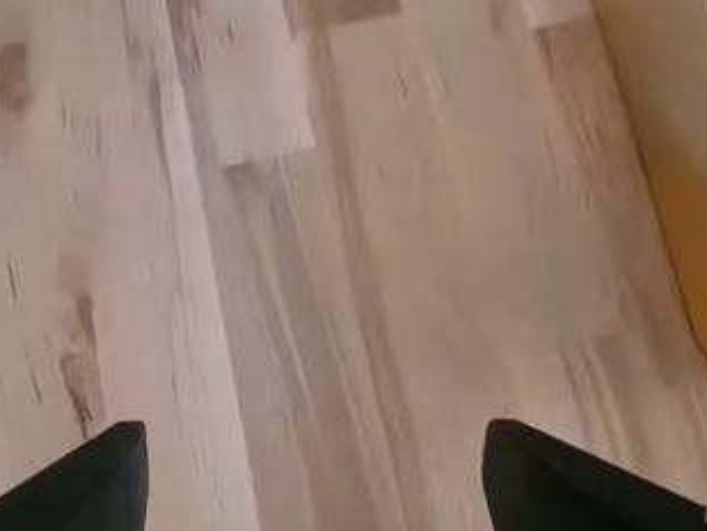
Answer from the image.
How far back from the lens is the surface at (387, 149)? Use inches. 10.9
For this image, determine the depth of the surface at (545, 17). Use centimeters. 29.9
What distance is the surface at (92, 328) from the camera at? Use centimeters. 24.9
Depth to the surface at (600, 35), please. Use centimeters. 29.6
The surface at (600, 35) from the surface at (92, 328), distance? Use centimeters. 21.5
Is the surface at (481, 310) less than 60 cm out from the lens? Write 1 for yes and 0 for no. 1
